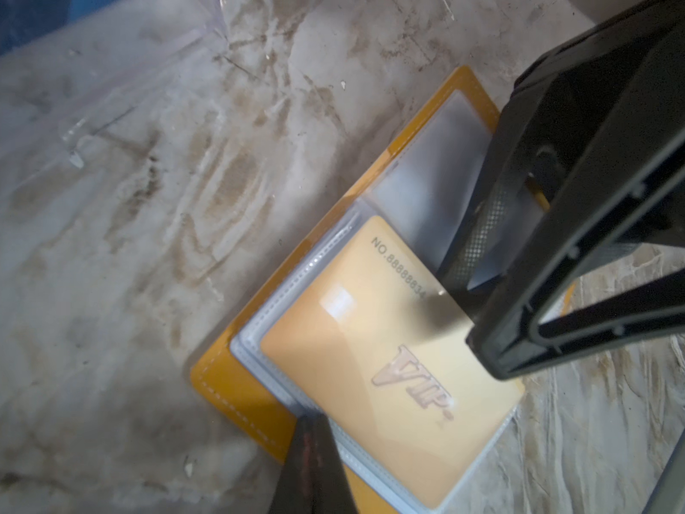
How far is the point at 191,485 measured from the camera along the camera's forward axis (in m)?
0.079

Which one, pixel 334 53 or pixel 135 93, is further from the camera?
pixel 334 53

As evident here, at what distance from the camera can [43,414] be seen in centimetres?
6.6

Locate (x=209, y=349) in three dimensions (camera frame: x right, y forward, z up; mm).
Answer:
(-42, 86, -27)

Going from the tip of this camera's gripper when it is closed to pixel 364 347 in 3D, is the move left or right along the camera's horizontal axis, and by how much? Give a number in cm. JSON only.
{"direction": "right", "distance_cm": 1.8}

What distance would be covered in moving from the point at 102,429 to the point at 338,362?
0.226 ft

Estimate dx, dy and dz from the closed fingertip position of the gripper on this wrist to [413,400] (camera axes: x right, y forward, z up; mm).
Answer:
(34, 6, 11)

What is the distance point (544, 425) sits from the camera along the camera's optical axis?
0.520ft

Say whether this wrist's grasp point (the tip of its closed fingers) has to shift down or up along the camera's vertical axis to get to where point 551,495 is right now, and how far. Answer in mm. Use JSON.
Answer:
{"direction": "down", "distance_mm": 55}

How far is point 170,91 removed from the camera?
10.0 cm

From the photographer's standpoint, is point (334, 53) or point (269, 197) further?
point (334, 53)

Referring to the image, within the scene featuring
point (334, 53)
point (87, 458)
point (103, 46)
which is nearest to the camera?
point (87, 458)

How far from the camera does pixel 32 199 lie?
74mm

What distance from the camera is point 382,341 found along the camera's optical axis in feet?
0.310

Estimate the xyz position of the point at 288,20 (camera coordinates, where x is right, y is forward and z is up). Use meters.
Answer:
(-0.025, 0.133, 0.099)

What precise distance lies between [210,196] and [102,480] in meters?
0.084

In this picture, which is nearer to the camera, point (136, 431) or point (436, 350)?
point (136, 431)

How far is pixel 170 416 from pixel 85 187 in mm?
70

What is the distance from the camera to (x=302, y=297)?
8.8 centimetres

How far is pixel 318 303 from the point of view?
8.9 cm

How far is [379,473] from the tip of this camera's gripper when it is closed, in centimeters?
2.6

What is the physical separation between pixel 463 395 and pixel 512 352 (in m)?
0.031

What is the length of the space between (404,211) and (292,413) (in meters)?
0.077

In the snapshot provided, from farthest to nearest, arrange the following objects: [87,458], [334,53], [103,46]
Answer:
[334,53] → [103,46] → [87,458]

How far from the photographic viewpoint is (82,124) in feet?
0.275

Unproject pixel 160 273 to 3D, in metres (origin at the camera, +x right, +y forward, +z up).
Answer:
(-0.058, 0.086, -0.005)

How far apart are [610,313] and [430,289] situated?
0.044 m
